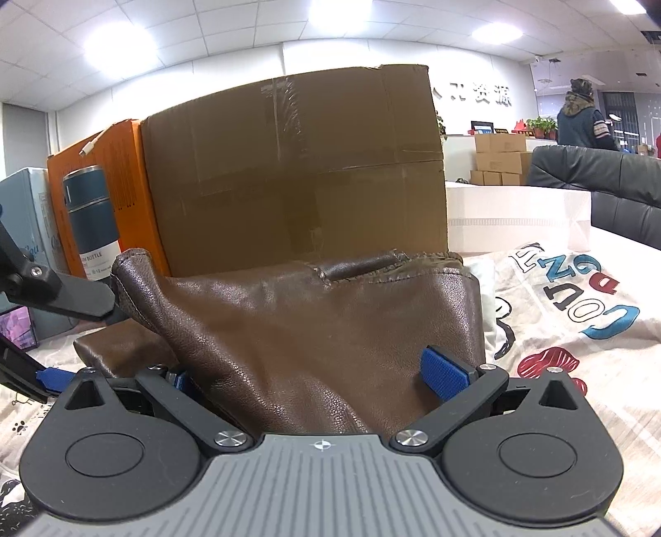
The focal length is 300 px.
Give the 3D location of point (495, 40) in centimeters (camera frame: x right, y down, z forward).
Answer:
(247.5, -331.3, 287.2)

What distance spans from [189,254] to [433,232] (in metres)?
0.349

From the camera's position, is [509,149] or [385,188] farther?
[509,149]

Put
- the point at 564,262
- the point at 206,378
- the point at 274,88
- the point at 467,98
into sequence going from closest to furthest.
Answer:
the point at 206,378 < the point at 564,262 < the point at 274,88 < the point at 467,98

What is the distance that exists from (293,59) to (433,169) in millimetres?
3781

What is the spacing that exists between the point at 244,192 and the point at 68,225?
0.298m

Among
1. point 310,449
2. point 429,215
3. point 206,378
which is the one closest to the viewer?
point 310,449

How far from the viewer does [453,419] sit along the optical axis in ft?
0.201

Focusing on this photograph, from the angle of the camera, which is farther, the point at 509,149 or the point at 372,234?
the point at 509,149

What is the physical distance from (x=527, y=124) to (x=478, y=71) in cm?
131.3

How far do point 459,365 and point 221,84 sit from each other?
4002mm

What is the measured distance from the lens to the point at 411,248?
41.8cm

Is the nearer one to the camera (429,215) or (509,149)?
(429,215)

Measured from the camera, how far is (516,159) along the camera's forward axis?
227.9cm

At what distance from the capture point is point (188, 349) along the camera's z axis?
0.355ft

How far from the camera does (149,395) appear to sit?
0.232 ft

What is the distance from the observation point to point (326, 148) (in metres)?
0.373

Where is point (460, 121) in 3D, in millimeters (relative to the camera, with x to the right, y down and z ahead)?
(1979, -2169, 3667)

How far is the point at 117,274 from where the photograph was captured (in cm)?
11.0

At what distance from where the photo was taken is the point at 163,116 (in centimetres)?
34.8

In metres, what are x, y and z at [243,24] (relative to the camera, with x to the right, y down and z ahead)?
(-0.808, -2.632, 2.378)

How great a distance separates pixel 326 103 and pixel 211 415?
38.6cm

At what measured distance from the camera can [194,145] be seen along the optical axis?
1.197 feet
